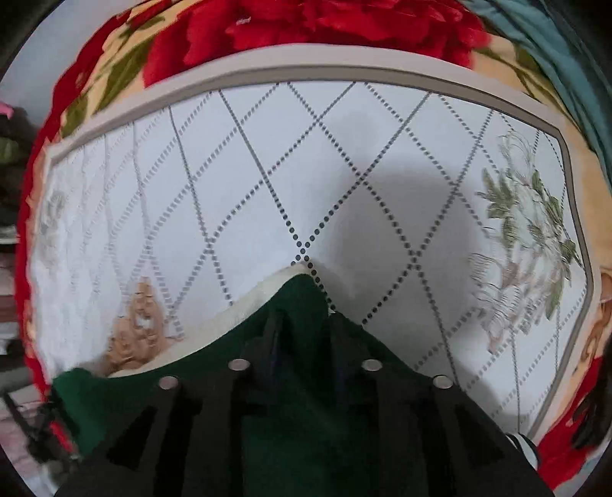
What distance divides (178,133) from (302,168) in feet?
0.314

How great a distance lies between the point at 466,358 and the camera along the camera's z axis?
102 millimetres

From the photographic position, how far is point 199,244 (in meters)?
0.123

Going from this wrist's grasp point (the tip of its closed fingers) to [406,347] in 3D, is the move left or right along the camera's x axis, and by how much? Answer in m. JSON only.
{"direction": "right", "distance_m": 0.052}

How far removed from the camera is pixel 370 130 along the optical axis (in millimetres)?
108

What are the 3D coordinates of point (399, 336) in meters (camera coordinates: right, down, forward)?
(0.048, 0.040, 0.109)

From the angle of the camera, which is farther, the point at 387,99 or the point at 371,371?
the point at 387,99

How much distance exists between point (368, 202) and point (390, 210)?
0.038 ft

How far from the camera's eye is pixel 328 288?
0.369 feet

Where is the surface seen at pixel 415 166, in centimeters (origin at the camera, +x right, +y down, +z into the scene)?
(5.7, -4.8, 10.5)

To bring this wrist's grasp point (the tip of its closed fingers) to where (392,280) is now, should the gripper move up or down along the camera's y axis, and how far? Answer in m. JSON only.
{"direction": "up", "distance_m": 0.026}

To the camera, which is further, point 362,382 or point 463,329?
point 463,329

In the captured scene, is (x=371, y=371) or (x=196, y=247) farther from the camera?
(x=196, y=247)

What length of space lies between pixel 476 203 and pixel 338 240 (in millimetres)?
82

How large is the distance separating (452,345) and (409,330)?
0.030 m

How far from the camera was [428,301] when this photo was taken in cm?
10.6

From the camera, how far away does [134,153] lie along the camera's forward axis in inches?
5.16

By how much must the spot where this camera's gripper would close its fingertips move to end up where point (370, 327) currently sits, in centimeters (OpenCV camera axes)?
(3.1, -0.2, -1.9)

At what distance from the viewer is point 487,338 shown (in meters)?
0.101

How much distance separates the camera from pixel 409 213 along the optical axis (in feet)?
0.348

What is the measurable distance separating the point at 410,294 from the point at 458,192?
0.062 metres

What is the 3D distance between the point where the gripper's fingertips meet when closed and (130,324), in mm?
131

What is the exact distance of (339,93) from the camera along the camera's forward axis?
0.110 meters

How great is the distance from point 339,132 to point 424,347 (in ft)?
0.407

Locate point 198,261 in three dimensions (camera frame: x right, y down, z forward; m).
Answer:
(-0.062, 0.002, 0.123)
